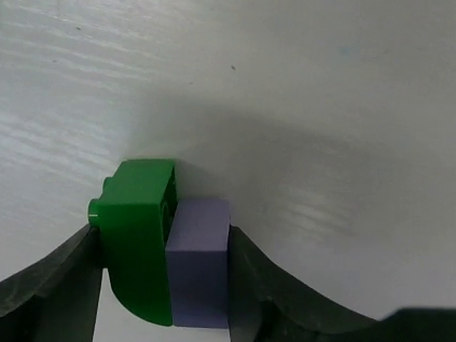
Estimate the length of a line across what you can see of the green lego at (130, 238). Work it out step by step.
Physical size ≈ 5.0 cm
Edge pixels: (128, 308), (134, 160)
Size in pixels = √((134 − 128)² + (308 − 160)²) = 148 px
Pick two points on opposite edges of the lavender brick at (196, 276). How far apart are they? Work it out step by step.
Physical size ≈ 4.3 cm
Edge pixels: (195, 327), (198, 199)
Size in pixels = √((198 − 195)² + (327 − 199)²) = 128 px
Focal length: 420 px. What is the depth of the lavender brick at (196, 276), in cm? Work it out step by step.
Depth = focal length × physical size / size in pixels = 420 × 4.3 / 128 = 14.1 cm
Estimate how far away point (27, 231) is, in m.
0.170
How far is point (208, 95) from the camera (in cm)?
13.9
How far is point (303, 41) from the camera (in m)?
0.129
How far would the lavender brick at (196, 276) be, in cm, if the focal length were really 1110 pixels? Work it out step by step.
Depth = focal length × physical size / size in pixels = 1110 × 4.3 / 128 = 37.3 cm
